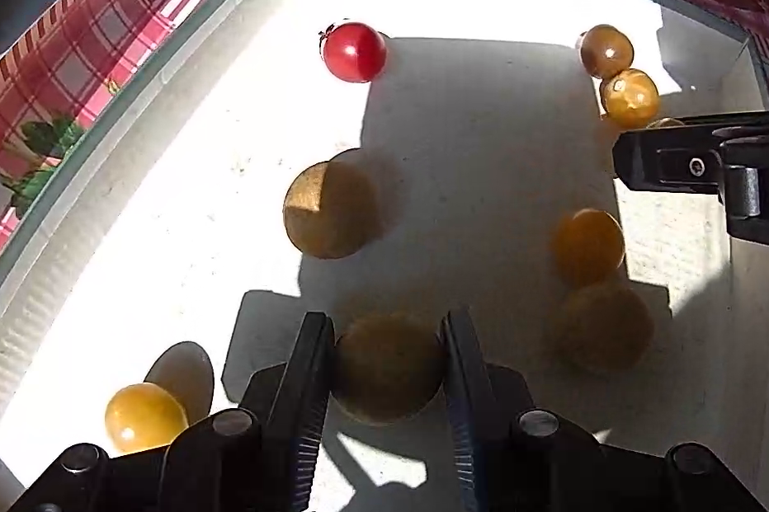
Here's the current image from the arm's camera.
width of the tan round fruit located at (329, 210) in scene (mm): 25
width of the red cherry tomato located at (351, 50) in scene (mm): 23
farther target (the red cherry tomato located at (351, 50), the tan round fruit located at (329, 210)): red cherry tomato
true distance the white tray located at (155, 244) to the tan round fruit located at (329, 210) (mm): 59
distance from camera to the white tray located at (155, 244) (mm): 144
